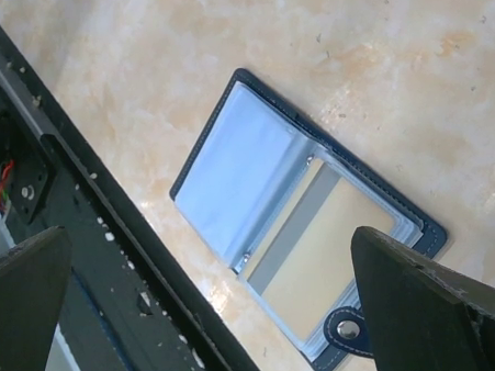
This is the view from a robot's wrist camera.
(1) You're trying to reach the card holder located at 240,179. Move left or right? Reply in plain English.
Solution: Relative to my fingers, the card holder located at 240,179 is on my right.
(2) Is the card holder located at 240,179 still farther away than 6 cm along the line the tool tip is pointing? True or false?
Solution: true
